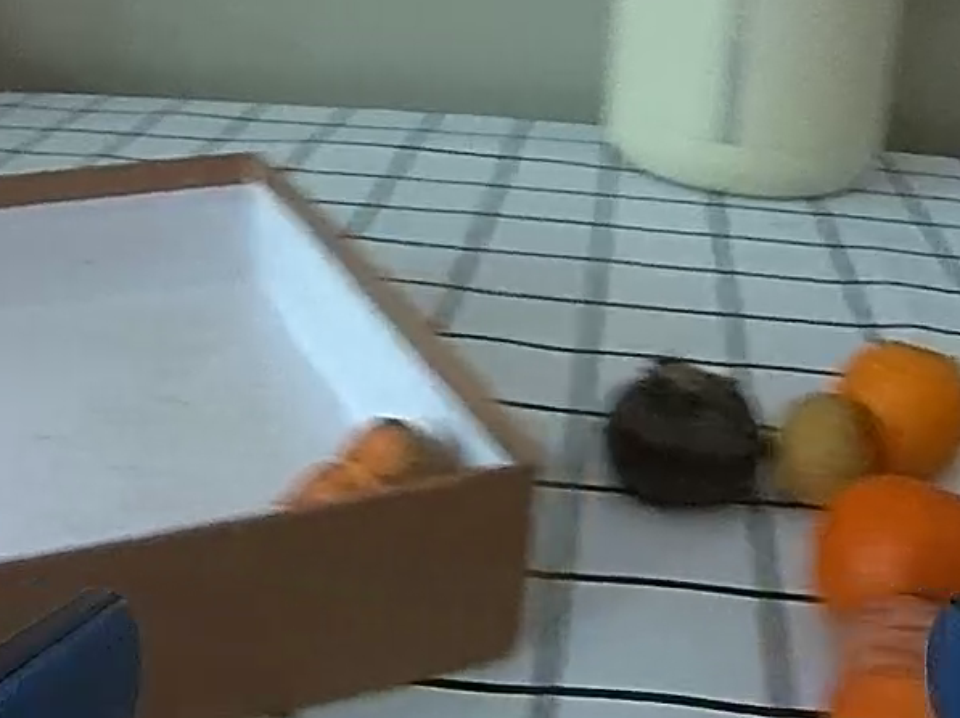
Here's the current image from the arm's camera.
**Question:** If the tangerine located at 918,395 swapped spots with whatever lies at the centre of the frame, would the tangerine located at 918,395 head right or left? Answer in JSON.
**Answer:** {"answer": "left"}

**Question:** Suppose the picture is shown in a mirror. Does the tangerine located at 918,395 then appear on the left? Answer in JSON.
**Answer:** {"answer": "yes"}

